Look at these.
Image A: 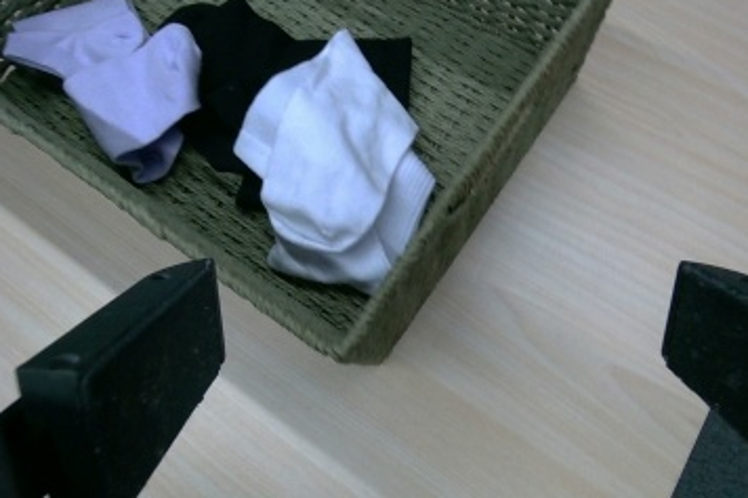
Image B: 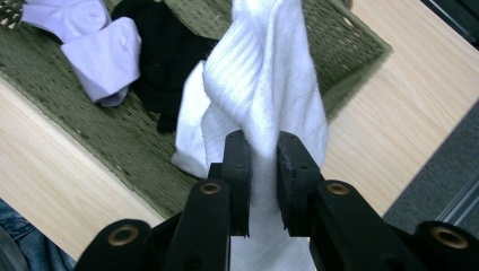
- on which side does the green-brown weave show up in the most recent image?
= left
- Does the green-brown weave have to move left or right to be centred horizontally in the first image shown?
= left
